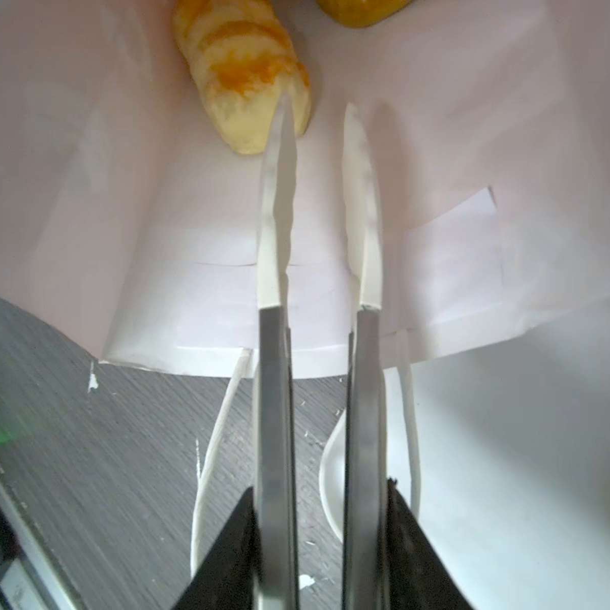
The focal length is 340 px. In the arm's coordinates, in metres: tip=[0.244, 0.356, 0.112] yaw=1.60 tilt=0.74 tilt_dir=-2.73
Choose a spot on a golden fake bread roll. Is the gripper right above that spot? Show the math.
Golden fake bread roll: pixel (230, 34)
Going straight down, the gripper lands at: (317, 504)
Offset right in the picture ≈ -0.048 m
Offset up in the picture ≈ 0.184 m
Picture right, in the arm's axes = (cos(yaw), sin(yaw)) = (cos(1.60), sin(1.60)) = (-0.029, 1.000)
Picture up, in the arm's axes = (-sin(yaw), cos(yaw)) = (-1.000, -0.029)
Move = offset right * picture right + offset up * picture up = -0.048 * (-0.029, 1.000) + 0.184 * (-1.000, -0.029) = (-0.183, -0.053) m
New position = tip + move = (0.244, 0.356) + (-0.183, -0.053) = (0.061, 0.303) m
Distance to move = sqrt((-0.183)^2 + (-0.053)^2) = 0.191 m
Lined up (within 0.02 m)? 0.191 >= 0.02, so no
